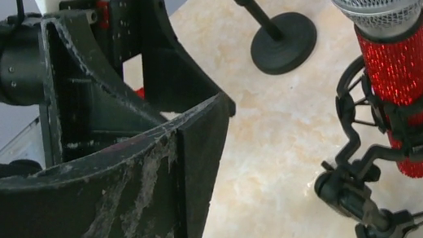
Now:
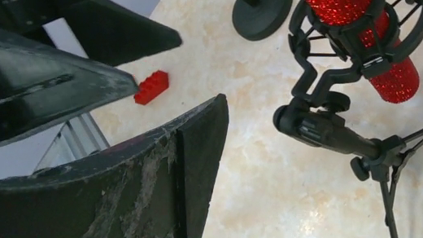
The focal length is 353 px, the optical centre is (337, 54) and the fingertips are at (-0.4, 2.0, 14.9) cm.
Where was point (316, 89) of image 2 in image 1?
[360, 162]
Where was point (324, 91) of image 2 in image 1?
[367, 165]
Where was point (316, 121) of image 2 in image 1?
[355, 193]
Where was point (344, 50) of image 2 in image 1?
[387, 125]
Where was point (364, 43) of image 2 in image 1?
[412, 124]
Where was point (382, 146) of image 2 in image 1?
[393, 219]
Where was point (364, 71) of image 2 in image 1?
[411, 155]
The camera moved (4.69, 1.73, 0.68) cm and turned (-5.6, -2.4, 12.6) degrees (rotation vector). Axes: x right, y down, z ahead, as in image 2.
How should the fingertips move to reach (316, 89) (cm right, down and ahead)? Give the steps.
Same point in image 1: (360, 162)
Lens distortion: small
Without the rotation = (360, 162) rotated by (5.6, 2.4, -12.6) degrees = (393, 117)
Disparity in x = 393 - 316 = 77 px
Pixels from centre = 393 - 337 = 56 px
Depth = (focal length * move right - pixels from centre * move ahead) / disparity = (353 * 4.69 - 56 * 0.68) / 77 = (1655.57 - 38.08) / 77 = 1617.49 / 77 = 21.0 cm
Right of the camera = (x - centre x) * depth / focal length = (316 - 337) * 21.0 / 353 = -1.2 cm
Down from the camera = (y - centre y) * depth / focal length = (89 - 54) * 21.0 / 353 = 2.1 cm
From the fingertips = (right, down, depth) - fingertips = (-1.2, 2.1, 21.0) - (-0.4, 2.0, 14.9) = (-0.8, 0.1, 6.1) cm
Would closing now pinch that exact spot? no
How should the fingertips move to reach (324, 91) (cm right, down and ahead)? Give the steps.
Same point in image 1: (367, 165)
Lens distortion: small
Without the rotation = (367, 165) rotated by (5.6, 2.4, -12.6) degrees = (400, 118)
Disparity in x = 400 - 324 = 76 px
Pixels from centre = 400 - 337 = 63 px
Depth = (focal length * move right - pixels from centre * move ahead) / disparity = (353 * 4.69 - 63 * 0.68) / 76 = (1655.57 - 42.84) / 76 = 1612.73 / 76 = 21.2 cm
Right of the camera = (x - centre x) * depth / focal length = (324 - 337) * 21.2 / 353 = -0.8 cm
Down from the camera = (y - centre y) * depth / focal length = (91 - 54) * 21.2 / 353 = 2.2 cm
From the fingertips = (right, down, depth) - fingertips = (-0.8, 2.2, 21.2) - (-0.4, 2.0, 14.9) = (-0.4, 0.2, 6.3) cm
Would closing now pinch that exact spot? no
